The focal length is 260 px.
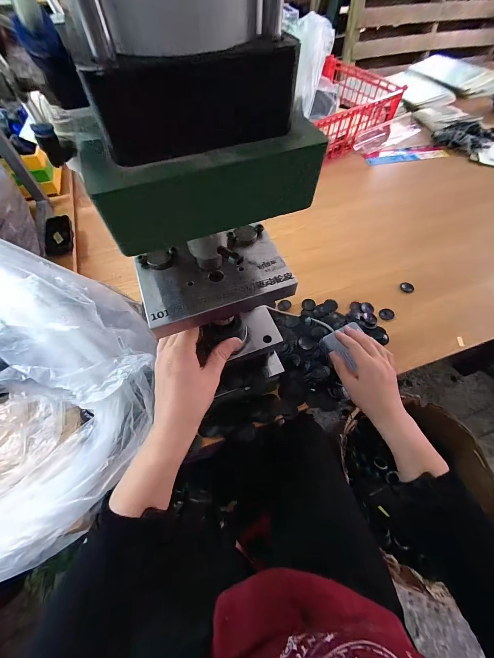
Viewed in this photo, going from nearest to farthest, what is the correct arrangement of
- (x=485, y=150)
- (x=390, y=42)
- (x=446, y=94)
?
1. (x=485, y=150)
2. (x=446, y=94)
3. (x=390, y=42)

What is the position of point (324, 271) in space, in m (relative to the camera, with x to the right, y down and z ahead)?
(0.182, -0.136, 0.615)

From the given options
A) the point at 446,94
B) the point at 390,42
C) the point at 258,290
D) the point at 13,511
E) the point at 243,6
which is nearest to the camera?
the point at 243,6

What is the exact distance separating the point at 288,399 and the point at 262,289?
0.925ft

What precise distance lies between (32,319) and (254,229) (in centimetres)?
28.1

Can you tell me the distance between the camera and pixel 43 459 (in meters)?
0.373

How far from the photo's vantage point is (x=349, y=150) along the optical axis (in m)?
0.878

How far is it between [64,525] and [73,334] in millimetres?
248

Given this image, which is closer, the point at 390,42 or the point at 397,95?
the point at 397,95

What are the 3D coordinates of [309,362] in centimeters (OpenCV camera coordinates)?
(11.6, 6.2, 48.3)

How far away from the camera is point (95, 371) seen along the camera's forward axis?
0.329 m

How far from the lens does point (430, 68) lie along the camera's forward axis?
110.5cm

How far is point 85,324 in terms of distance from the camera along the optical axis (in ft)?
1.097

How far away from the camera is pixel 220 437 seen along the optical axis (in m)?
0.430

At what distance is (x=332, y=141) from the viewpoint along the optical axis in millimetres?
817

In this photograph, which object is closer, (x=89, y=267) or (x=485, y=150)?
(x=89, y=267)

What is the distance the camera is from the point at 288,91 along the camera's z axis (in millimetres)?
123

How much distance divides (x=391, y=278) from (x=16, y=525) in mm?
774

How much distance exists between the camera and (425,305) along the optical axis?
0.567 m

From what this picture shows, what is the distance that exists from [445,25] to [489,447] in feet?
7.985

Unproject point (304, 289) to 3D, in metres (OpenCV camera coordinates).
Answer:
(0.131, -0.090, 0.591)

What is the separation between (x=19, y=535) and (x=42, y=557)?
0.132ft

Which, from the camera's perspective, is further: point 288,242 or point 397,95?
point 397,95
